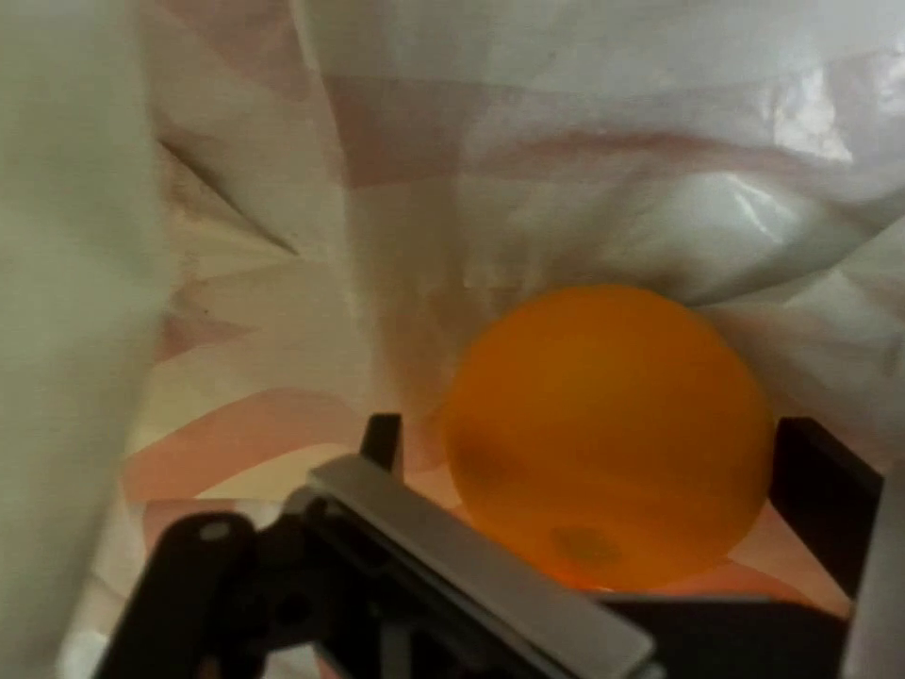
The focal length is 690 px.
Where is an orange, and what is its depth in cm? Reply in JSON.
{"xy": [609, 422], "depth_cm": 14.6}
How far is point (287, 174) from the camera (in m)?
0.171
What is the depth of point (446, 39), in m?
0.140
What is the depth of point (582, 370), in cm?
14.9
